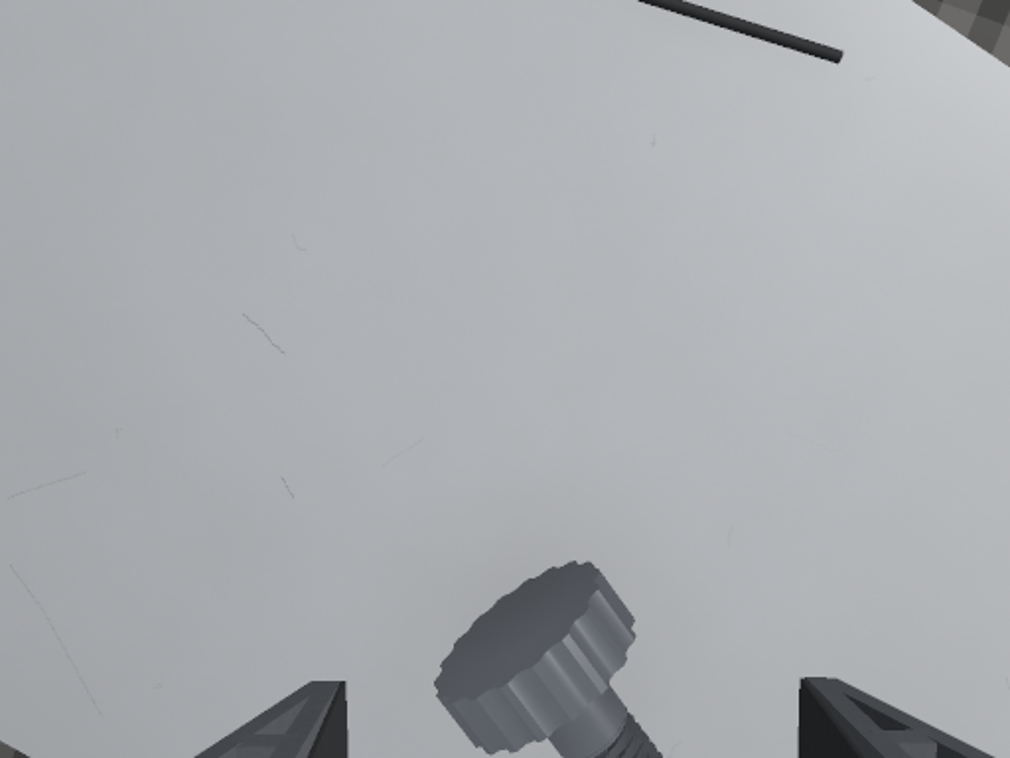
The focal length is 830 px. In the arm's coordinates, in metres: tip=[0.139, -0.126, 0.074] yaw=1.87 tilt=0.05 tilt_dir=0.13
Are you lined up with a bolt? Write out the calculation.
Bolt: at (547, 670)
Where the gripper would land: (548, 504)
Error right in the picture: about -0.001 m
Error up in the picture: about -0.022 m
Picture right, in the arm's axes = (cos(yaw), sin(yaw)) = (cos(1.87), sin(1.87)) = (-0.295, 0.956)
Picture up, in the arm's axes = (-sin(yaw), cos(yaw)) = (-0.956, -0.295)
Move = error right * picture right + error up * picture up = -0.001 * (-0.295, 0.956) + (-0.022) * (-0.956, -0.295) = (0.021, 0.006) m
Goal = tip + move = (0.139, -0.126) + (0.021, 0.006) = (0.160, -0.120) m
Length of the move = sqrt(0.021^2 + 0.006^2) = 0.022 m
Lined up (within 0.02 m)? 0.022 >= 0.02, so no
